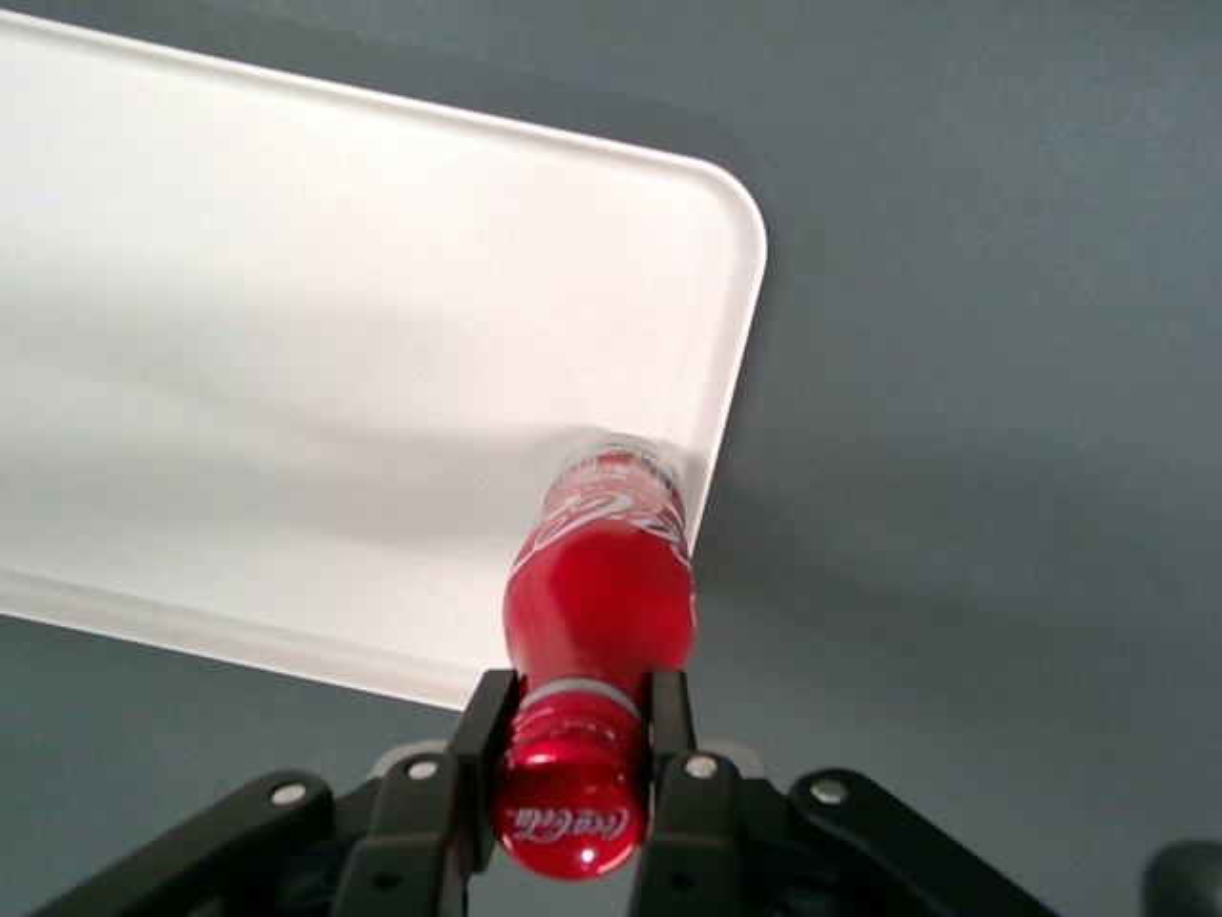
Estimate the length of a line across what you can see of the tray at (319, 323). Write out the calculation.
Actual size ≈ 27.0 cm
Edge pixels: (269, 668), (391, 98)
Size in pixels = sqrt((391 - 269)^2 + (668 - 98)^2) = 583 px
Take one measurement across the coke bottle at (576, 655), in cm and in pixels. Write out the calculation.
Actual size ≈ 3.9 cm
Edge pixels: (509, 652), (682, 662)
Size in pixels = sqrt((682 - 509)^2 + (662 - 652)^2) = 173 px
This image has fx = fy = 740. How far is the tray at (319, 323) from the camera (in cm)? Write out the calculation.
Depth = focal length * actual size / size in pixels = 740 * 27.0 / 583 = 34.3 cm
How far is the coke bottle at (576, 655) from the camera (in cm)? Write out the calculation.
Depth = focal length * actual size / size in pixels = 740 * 3.9 / 173 = 16.7 cm
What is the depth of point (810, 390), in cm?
31.5
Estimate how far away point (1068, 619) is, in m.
0.34
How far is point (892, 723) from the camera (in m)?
0.36
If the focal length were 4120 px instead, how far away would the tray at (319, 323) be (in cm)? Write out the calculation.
Depth = focal length * actual size / size in pixels = 4120 * 27.0 / 583 = 190.8 cm
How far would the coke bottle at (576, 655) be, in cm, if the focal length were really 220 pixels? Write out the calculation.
Depth = focal length * actual size / size in pixels = 220 * 3.9 / 173 = 5.0 cm
